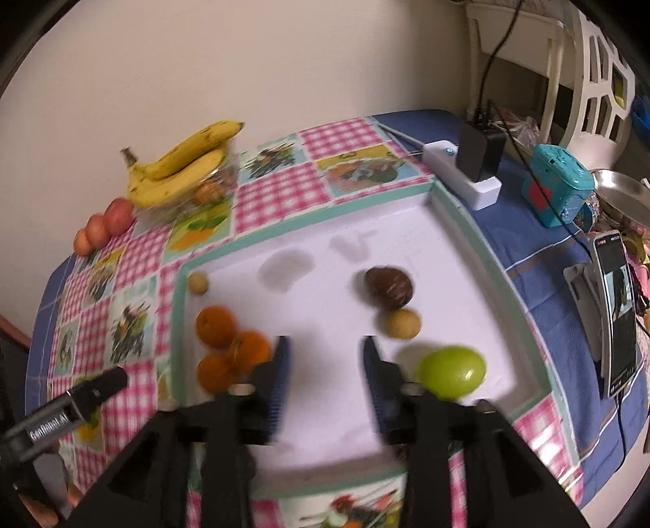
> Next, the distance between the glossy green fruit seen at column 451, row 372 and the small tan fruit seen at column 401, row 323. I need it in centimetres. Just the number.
5.4
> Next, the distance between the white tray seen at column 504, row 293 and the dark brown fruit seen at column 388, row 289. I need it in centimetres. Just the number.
10.4
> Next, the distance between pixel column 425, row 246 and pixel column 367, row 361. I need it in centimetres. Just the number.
16.9
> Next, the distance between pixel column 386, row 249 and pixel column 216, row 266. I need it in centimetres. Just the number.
18.3
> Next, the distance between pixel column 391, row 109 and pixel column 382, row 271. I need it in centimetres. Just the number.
41.7
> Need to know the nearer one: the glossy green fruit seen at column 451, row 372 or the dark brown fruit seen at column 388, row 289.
glossy green fruit
